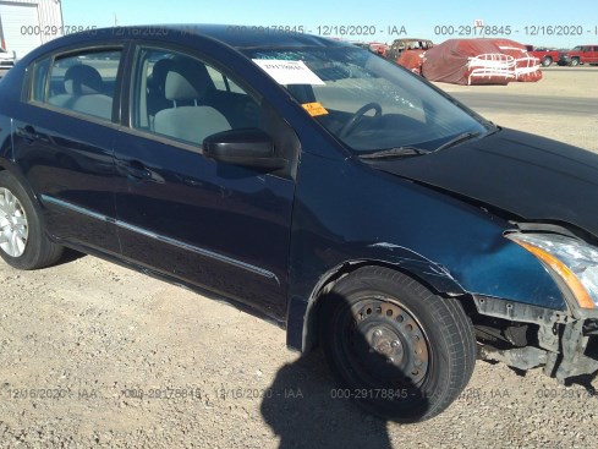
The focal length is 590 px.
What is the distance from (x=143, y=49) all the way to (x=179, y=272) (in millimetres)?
1296

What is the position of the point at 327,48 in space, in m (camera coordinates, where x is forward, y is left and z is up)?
(3.68, -0.18, 1.09)

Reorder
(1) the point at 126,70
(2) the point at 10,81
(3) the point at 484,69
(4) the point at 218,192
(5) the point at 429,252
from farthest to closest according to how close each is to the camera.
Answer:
(3) the point at 484,69 > (2) the point at 10,81 > (1) the point at 126,70 > (4) the point at 218,192 > (5) the point at 429,252

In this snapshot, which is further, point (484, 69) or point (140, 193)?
point (484, 69)

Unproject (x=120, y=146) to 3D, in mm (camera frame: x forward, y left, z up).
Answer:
(3362, 1002, 439)

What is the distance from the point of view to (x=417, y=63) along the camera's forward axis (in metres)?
30.7

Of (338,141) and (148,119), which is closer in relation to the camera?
(338,141)

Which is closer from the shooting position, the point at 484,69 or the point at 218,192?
the point at 218,192

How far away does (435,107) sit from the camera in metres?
3.67

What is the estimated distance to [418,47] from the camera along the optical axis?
3857 cm

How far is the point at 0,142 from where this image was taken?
4107mm

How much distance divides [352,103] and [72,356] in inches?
83.5

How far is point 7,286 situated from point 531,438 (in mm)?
3504

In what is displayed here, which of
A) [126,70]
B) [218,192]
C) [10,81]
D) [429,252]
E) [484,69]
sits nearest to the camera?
[429,252]

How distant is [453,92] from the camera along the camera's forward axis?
23.5 meters

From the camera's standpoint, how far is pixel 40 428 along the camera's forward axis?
2.72 m

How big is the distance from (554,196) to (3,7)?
43.6m

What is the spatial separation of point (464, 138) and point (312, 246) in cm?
123

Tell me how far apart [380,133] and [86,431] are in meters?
2.03

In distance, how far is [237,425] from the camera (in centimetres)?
275

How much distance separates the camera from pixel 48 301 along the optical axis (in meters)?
3.96

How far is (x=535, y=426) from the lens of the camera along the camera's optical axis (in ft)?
8.94

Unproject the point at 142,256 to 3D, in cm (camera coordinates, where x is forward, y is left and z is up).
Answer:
(351, 92, -19)
